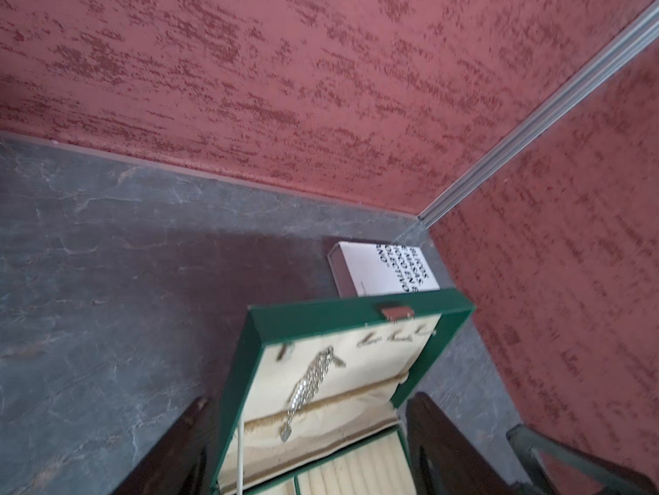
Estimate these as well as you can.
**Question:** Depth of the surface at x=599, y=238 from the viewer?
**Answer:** 58.0 cm, roughly.

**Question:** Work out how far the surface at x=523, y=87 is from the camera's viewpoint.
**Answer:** I'd estimate 58.3 cm.

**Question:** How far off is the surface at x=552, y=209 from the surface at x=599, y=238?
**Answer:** Best guess: 9.2 cm.

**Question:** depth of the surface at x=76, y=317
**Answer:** I'd estimate 28.7 cm.

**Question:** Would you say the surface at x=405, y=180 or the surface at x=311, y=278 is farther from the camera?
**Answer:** The surface at x=405, y=180 is the more distant one.

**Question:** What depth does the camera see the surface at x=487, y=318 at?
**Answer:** The depth is 72.8 cm.

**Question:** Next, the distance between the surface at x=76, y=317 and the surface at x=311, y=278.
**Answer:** Best guess: 30.7 cm.

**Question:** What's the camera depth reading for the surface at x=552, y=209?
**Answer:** About 64.0 cm.

